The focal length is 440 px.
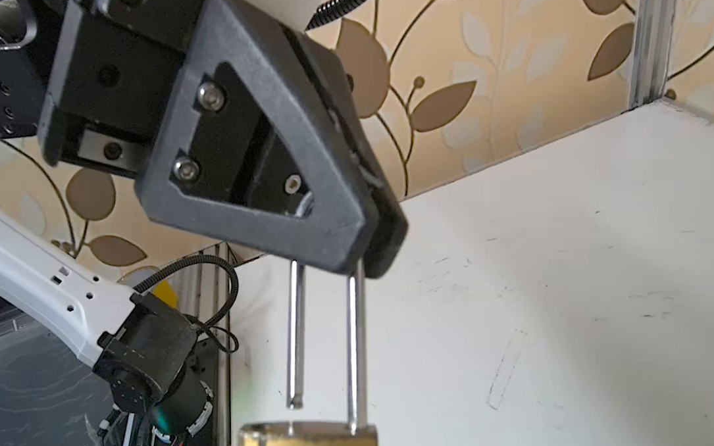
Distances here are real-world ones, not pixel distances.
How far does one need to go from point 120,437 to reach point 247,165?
1.505ft

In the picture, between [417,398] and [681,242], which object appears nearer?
[417,398]

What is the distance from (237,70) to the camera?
0.381ft

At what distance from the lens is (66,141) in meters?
0.13

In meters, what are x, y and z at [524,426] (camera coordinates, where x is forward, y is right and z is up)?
(0.395, 0.143, -0.167)

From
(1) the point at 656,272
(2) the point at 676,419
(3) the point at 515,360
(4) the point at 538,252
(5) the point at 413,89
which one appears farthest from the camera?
(5) the point at 413,89

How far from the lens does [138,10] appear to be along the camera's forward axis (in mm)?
114

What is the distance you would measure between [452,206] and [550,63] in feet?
0.90

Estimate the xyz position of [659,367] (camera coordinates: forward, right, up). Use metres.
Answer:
(0.410, 0.260, -0.119)

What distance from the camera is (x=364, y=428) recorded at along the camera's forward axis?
3.67 inches

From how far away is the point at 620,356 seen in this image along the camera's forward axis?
1.396 ft

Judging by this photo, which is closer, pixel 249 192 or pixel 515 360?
pixel 249 192

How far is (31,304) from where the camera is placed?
1.150ft

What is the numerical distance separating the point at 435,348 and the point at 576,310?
0.479 ft

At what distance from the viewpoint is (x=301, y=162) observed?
10.4cm

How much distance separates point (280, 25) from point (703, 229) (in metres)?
0.56

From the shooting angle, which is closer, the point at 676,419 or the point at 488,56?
the point at 676,419

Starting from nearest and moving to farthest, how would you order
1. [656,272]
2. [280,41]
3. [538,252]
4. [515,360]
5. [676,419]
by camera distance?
[280,41] < [676,419] < [515,360] < [656,272] < [538,252]

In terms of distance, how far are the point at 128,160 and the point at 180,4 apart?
2.00 inches

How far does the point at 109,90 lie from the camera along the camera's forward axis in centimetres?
12.3

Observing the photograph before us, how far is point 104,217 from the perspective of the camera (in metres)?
0.67

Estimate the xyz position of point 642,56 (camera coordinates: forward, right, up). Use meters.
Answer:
(0.754, 0.437, 0.240)

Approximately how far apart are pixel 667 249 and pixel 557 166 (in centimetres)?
19.8
